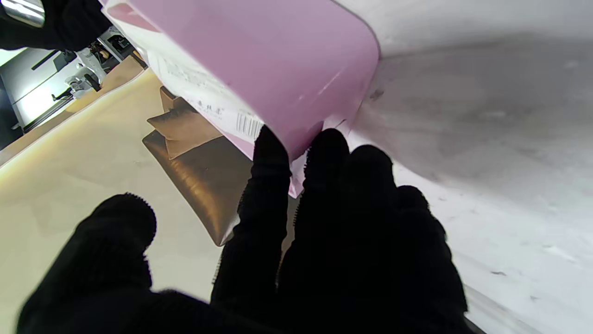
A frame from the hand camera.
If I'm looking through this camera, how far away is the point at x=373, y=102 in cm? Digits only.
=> 13.6
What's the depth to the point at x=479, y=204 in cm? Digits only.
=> 13.6
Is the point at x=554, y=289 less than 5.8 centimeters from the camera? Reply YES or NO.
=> NO
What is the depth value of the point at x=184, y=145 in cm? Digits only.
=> 62.0
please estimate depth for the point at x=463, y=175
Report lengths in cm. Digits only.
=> 12.7
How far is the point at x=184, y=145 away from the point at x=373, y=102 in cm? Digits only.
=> 57.7
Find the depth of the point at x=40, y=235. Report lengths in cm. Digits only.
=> 53.7
